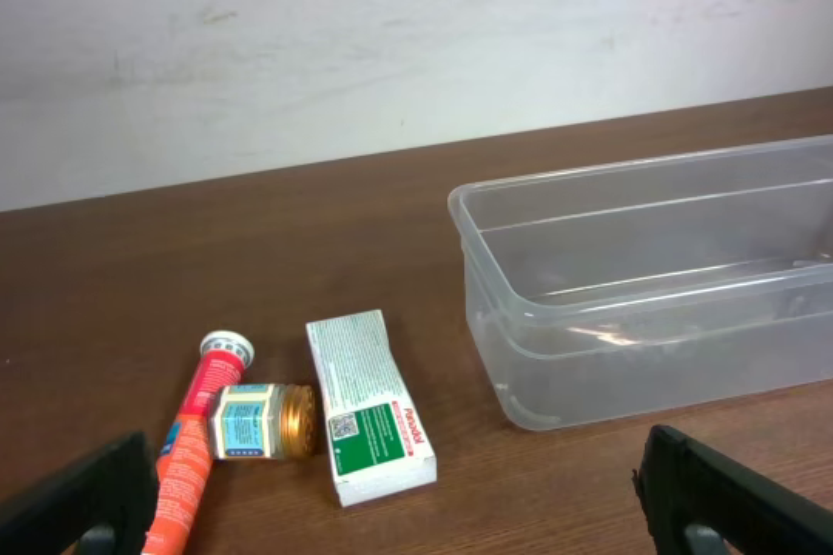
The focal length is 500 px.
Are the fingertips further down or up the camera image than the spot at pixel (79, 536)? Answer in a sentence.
In the camera image, the fingertips appear further up.
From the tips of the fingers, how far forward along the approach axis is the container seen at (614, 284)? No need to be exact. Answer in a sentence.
The forward offset of the container seen at (614, 284) from the gripper's fingertips along the gripper's pointing direction is 27 cm.
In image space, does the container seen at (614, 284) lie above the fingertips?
Yes.
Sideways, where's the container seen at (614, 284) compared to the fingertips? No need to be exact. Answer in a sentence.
To line the gripper up with the container seen at (614, 284), it needs to move 16 cm to the right.
